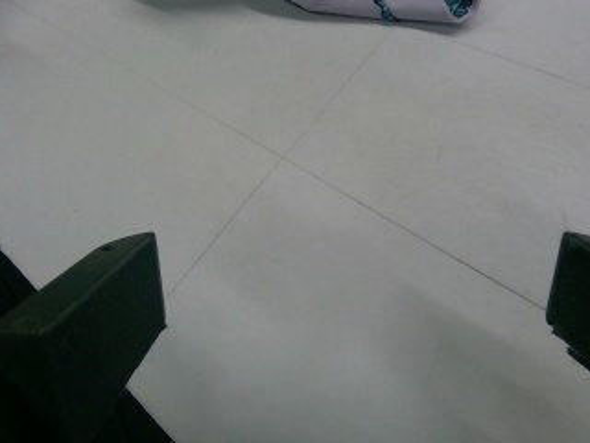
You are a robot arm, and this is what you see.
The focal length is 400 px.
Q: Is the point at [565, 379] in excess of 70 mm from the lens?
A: Yes.
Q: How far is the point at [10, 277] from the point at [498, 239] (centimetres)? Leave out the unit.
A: 21.0
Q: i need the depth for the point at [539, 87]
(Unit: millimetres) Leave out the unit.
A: 164
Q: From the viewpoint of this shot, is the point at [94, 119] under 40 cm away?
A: Yes.
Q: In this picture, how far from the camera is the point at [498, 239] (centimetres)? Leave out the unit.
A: 14.3
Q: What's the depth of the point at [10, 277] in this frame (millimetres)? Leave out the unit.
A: 188
